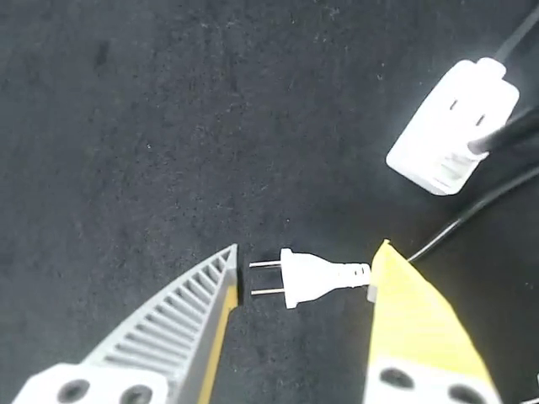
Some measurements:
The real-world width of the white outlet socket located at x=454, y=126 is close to 3 cm.
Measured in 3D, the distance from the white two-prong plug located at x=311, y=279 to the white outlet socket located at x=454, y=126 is 8 cm.
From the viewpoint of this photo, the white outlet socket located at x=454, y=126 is 15 cm away.
